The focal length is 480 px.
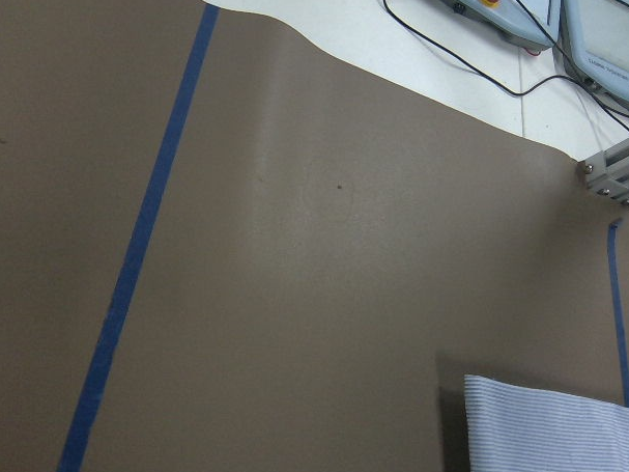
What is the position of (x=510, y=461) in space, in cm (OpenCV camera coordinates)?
(12.8, 14.7, 31.4)

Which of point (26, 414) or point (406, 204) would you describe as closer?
point (26, 414)

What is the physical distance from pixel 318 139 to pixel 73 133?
164 millimetres

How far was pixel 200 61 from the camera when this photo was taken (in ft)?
1.122

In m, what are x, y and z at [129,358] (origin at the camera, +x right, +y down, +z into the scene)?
(-0.100, 0.066, 0.259)

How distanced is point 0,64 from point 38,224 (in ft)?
0.343

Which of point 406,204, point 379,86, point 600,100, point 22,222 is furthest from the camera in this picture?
point 600,100

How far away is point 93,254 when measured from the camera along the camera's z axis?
27.0cm

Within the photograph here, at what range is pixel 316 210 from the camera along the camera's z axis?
1.109 feet

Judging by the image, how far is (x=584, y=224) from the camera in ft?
1.467

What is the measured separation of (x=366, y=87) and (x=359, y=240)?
136 mm

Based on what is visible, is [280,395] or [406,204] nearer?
[280,395]

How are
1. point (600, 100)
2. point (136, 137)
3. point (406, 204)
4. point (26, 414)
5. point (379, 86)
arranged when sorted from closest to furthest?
point (26, 414) → point (136, 137) → point (406, 204) → point (379, 86) → point (600, 100)

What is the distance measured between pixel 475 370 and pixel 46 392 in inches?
10.71

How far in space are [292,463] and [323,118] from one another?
0.239 m

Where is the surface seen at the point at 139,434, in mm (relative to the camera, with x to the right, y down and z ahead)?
(-91, 103, 249)

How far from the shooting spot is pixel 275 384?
285mm

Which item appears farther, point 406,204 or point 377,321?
point 406,204

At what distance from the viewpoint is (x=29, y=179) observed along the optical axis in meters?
0.270

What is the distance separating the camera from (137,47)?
32.6cm

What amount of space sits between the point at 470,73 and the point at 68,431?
1.955 feet

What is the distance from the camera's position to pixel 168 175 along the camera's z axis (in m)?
0.303

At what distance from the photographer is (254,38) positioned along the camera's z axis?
1.206 feet
